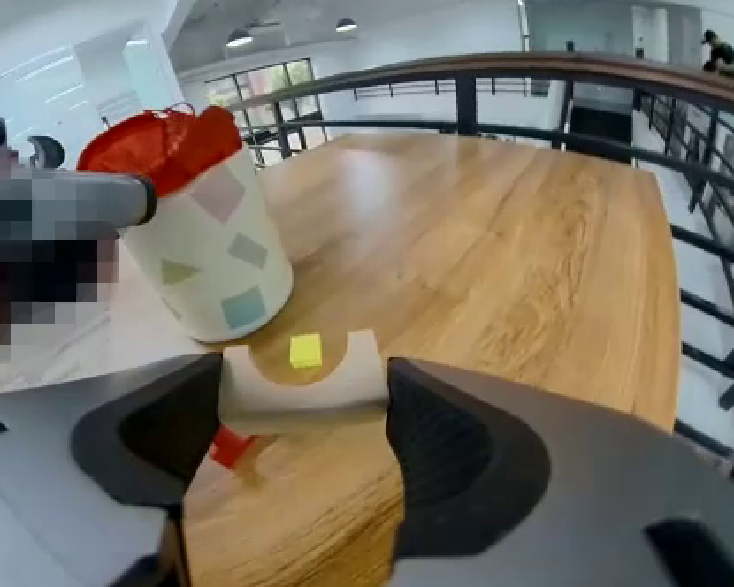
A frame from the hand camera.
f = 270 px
1. Along the optical axis, what's the offset from pixel (x=175, y=172) to pixel (x=386, y=237)? Tell me briefly.
About 269 mm.
2. Pick the nearer of pixel (x=370, y=269) and pixel (x=241, y=92). Tell me briefly.
Pixel (x=370, y=269).
3. Estimate the true distance between pixel (x=175, y=172) and pixel (x=241, y=92). Tell me briefly.
About 7446 mm.
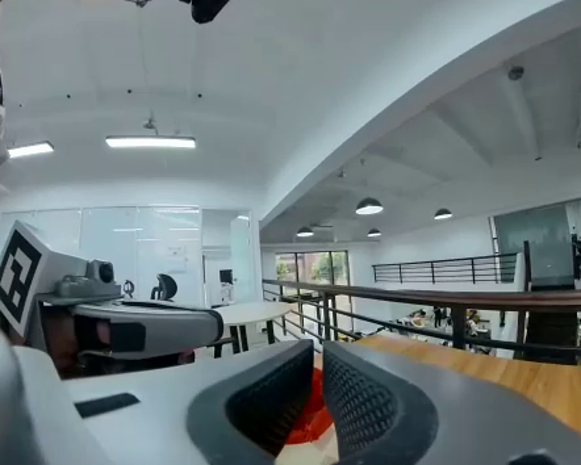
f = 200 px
4. Pick the nearer of pixel (x=229, y=193) and pixel (x=266, y=118). Tell me briefly.
Pixel (x=266, y=118).
5. Estimate the true distance between pixel (x=199, y=212) and pixel (x=149, y=147). Tell me briefly.
About 1558 mm.
